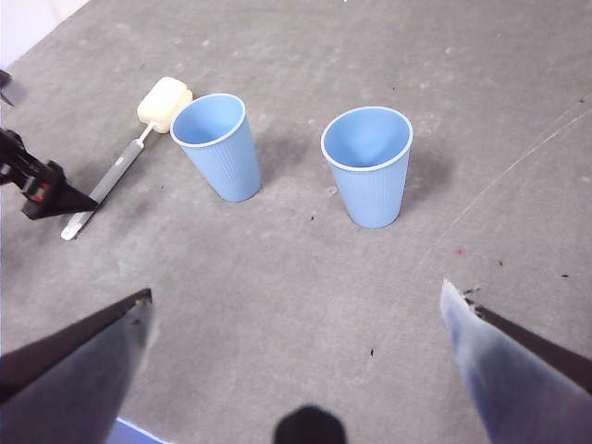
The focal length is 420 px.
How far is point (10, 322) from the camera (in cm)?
46.8
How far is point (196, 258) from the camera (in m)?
0.468
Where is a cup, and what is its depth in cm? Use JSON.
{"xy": [366, 141], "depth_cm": 42.0}
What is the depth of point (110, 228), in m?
0.521
